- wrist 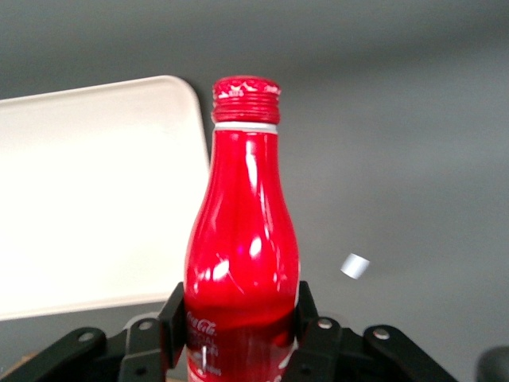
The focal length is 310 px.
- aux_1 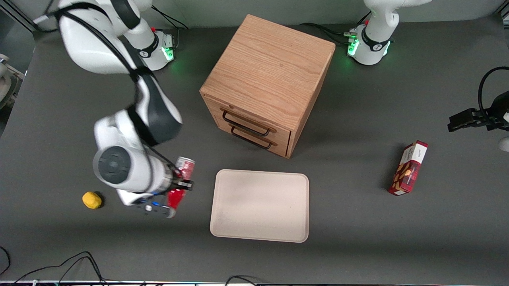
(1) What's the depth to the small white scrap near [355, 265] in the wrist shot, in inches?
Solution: 15.2in
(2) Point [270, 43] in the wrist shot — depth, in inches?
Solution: 13.2in
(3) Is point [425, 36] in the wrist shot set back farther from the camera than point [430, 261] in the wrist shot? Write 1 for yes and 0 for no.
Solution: 0
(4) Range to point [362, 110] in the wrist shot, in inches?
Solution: 13.8in
